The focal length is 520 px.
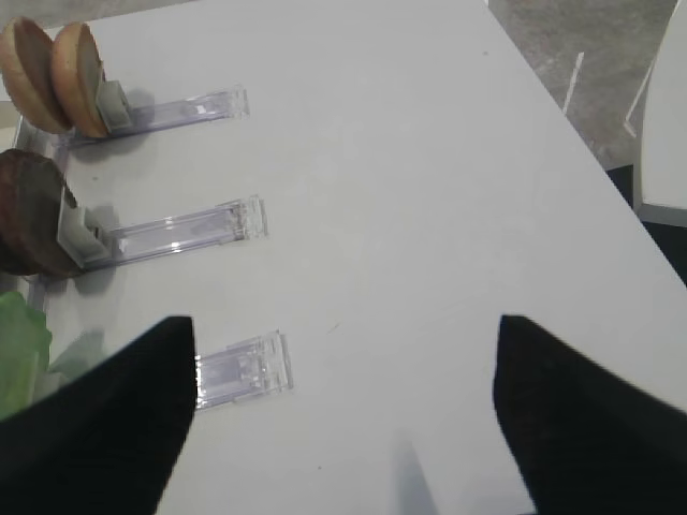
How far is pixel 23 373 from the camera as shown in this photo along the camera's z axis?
0.957ft

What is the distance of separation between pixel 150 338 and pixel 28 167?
305mm

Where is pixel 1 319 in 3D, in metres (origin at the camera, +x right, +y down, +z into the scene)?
(-0.188, 0.043, 0.288)

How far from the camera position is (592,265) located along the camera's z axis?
1.212ft

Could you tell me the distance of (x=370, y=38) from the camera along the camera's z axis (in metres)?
0.553

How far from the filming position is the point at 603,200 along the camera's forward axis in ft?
1.320

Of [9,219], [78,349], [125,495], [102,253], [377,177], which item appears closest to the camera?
[125,495]

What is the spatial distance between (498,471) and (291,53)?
436 mm

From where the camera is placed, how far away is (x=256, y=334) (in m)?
0.355

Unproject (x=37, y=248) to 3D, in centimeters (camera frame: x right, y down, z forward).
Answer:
(-19.8, 0.5, 33.9)

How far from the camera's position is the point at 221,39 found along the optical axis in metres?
0.572

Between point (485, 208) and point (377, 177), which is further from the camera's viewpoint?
point (377, 177)

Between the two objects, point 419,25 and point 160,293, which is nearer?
point 160,293

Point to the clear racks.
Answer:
[184, 231]

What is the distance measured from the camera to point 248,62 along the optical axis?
544 mm

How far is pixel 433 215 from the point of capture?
0.407 meters

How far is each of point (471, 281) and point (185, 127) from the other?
0.299 metres

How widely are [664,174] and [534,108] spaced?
134 millimetres
